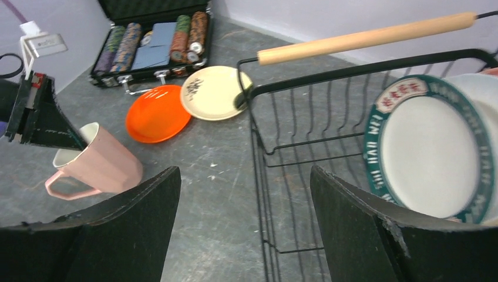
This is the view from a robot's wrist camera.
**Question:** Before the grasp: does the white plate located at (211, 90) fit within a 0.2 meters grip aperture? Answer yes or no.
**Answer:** yes

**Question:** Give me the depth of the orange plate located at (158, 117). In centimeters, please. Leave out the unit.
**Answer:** 54.3

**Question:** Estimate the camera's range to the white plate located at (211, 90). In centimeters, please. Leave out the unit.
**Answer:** 55.1

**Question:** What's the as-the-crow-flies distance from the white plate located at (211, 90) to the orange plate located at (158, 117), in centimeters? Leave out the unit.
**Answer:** 12.8

